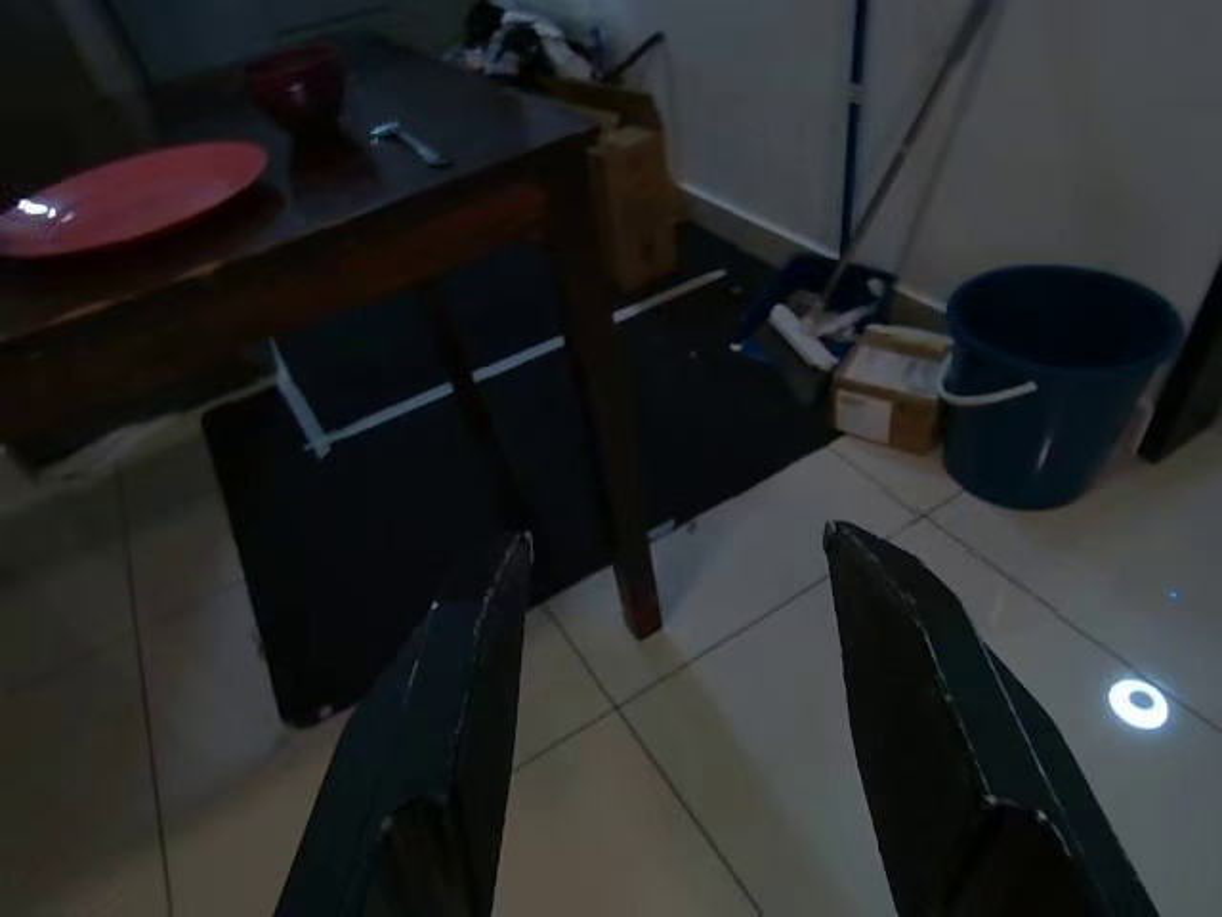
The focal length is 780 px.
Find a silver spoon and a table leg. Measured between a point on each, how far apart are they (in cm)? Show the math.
Silver spoon: at (384, 132), depth ≈ 70.0 cm
Table leg: at (596, 362), depth ≈ 77.9 cm
Gap across the image ≈ 27.4 cm
Depth gap = 77.9 - 70.0 = 7.9 cm
Total distance = √(gap across the image² + depth gap²) = √(27.4² + 7.9²) = 28.5 cm
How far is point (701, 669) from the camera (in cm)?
100.6
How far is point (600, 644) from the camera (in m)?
1.058
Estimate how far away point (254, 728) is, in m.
1.021
